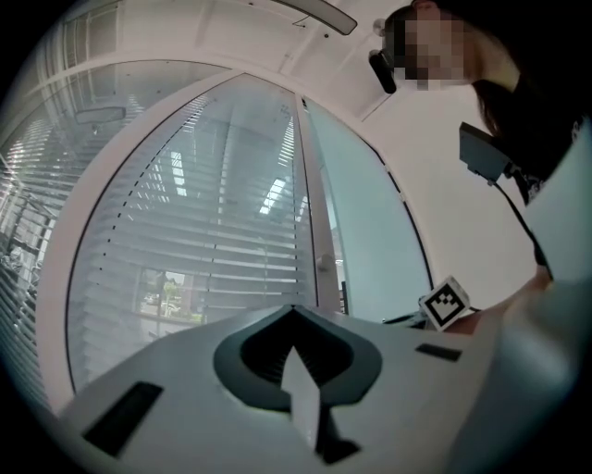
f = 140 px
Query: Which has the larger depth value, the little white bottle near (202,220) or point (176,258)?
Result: Little white bottle not visible.
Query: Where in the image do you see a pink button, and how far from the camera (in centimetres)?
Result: Not found.
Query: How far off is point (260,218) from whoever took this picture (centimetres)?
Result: Around 25.8 cm.
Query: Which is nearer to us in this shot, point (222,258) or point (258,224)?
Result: Point (222,258).
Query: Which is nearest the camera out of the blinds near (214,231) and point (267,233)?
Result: The blinds near (214,231).
